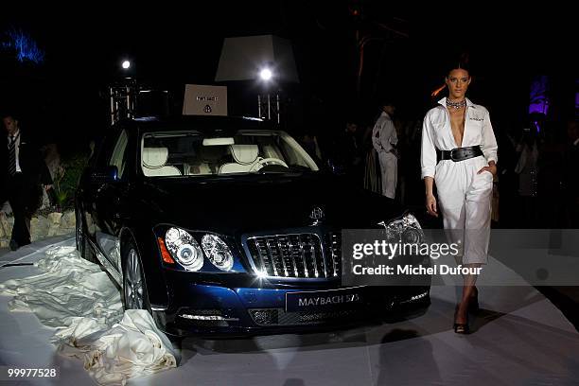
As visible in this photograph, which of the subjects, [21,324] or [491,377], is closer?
[491,377]

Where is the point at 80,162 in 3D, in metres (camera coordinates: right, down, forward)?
(-3.46, -0.51, 12.98)

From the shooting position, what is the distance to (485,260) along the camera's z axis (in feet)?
17.9

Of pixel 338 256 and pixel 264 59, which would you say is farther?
pixel 264 59

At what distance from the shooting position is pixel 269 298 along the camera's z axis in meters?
4.58

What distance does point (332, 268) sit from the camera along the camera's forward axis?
4.75 metres

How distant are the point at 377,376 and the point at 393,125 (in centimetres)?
858

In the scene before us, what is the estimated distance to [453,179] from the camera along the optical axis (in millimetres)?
5496

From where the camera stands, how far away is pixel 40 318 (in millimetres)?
6059

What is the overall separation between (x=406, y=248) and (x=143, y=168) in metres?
2.15

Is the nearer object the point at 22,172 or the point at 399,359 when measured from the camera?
the point at 399,359

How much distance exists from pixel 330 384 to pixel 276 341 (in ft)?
3.25

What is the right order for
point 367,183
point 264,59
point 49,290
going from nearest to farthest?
point 49,290
point 367,183
point 264,59

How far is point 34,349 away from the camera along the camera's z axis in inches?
203

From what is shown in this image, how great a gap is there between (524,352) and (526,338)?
36 cm

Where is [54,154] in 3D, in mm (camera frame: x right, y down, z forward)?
(-3908, -637, 13016)

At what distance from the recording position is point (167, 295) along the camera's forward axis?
184 inches

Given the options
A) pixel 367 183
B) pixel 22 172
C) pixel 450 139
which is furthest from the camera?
pixel 367 183

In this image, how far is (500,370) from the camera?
459cm

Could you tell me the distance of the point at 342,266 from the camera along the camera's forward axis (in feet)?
15.7

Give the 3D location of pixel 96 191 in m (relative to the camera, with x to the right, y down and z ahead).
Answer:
(-1.71, -0.01, 6.91)

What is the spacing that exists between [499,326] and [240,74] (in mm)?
20418

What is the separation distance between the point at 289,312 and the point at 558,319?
231 centimetres
